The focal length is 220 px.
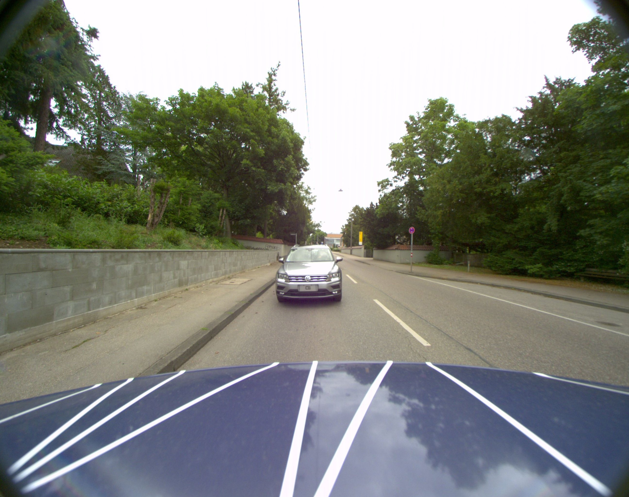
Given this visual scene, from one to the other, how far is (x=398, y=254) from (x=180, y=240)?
20.3 meters

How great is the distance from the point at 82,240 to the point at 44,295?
2936mm

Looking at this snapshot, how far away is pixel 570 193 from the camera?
8894 mm

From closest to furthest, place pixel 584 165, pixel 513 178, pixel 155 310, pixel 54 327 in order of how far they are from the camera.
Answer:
pixel 54 327 → pixel 155 310 → pixel 584 165 → pixel 513 178

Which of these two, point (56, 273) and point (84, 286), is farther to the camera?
point (84, 286)

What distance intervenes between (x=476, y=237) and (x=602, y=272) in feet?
20.5

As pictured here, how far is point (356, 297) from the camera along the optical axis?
23.9ft

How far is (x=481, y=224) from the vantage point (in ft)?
50.3

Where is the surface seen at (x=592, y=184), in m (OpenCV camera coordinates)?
(11.24, -2.70, 8.95)

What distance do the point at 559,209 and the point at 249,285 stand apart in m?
17.0

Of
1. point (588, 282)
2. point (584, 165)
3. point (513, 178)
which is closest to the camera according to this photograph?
point (584, 165)

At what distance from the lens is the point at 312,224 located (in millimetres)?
36517

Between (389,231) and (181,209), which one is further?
(389,231)

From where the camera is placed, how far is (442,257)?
22.0m

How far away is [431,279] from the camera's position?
12.3 meters

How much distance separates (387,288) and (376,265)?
12928mm

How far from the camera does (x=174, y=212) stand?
11.0m

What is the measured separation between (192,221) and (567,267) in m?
19.1

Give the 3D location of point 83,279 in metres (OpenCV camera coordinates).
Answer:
(-3.87, 0.47, 3.68)

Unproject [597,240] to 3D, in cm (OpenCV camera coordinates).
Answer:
(1094, -39, 857)

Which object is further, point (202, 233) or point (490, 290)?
point (202, 233)

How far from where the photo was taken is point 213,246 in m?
12.6

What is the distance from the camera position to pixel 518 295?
865 cm
